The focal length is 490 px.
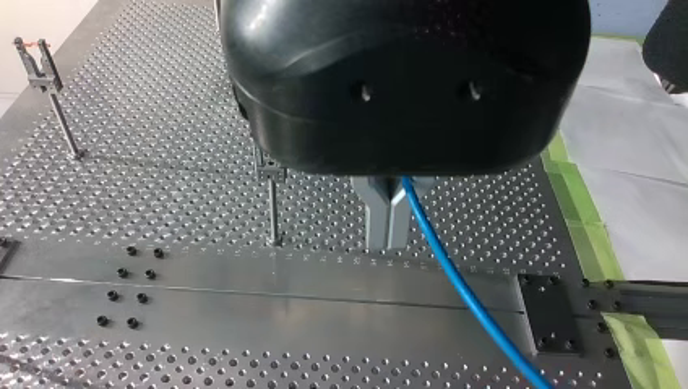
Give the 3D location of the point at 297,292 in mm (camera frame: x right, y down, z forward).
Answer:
(-56, 97, 547)

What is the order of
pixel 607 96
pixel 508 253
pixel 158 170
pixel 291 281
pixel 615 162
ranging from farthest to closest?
1. pixel 607 96
2. pixel 615 162
3. pixel 158 170
4. pixel 508 253
5. pixel 291 281

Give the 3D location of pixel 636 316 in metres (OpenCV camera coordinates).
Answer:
(0.326, 0.126, 0.559)

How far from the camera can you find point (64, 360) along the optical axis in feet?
1.55

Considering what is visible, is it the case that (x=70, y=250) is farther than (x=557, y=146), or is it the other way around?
(x=557, y=146)

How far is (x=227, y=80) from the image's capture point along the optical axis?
81.9cm

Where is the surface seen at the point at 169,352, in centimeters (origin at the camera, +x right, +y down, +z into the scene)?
(-17.6, 14.5, 48.8)

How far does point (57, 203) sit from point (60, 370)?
0.23 m

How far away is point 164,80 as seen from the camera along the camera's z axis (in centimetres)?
80.2

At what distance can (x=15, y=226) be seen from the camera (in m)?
0.58

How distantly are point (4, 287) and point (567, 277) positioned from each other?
24.70 inches

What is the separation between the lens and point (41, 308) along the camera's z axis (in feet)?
1.67

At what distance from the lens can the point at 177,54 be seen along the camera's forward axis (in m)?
0.86

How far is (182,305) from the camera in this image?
0.53 meters

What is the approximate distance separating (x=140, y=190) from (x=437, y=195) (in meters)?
0.39

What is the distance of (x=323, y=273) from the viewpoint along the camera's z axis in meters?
0.57

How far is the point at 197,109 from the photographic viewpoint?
75.8 centimetres

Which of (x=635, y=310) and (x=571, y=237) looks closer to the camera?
(x=635, y=310)

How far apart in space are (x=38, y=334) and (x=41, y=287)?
58mm

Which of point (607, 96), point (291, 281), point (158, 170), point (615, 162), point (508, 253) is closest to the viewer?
point (291, 281)

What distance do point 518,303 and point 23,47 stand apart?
62.1 centimetres

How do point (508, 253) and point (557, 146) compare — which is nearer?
point (508, 253)

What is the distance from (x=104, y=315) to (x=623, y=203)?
0.67 meters
